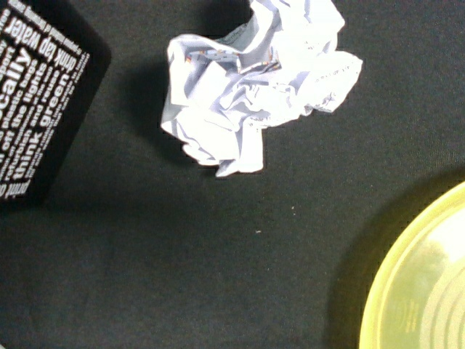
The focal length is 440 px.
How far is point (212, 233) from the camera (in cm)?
23.2
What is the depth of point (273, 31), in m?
0.18
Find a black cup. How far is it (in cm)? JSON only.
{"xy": [40, 102], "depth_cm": 17.7}
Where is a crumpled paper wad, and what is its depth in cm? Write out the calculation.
Position in the image: (254, 87)
Edges: (163, 130), (337, 44)
Span in the image = √((337 - 163)² + (130 - 44)²) = 194 px
Real span ≈ 8.4 cm
Depth = focal length × real span / span in the image = 440 × 8.4 / 194 = 19.1 cm
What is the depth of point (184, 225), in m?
0.23
